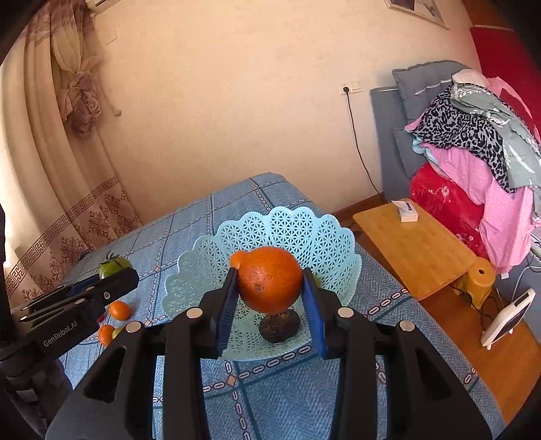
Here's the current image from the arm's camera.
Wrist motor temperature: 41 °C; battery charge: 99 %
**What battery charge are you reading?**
My battery charge reads 99 %.

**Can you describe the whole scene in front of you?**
I see a table covered with a blue patterned cloth, with a pale basket on it and some fruit in and around the basket. My black gripper is in the foreground with an orange fruit between its fingers. Behind the table are a plain light wall, a curtain on the left, and a wooden surface and a pile of clothes on the right.

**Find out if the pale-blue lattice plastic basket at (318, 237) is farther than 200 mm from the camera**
Yes.

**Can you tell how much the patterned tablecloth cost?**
No, I can't tell the tablecloth's price from a photo.

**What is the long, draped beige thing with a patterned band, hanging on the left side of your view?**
It is a curtain.

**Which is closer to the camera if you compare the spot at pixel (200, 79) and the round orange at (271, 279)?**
The round orange at (271, 279).

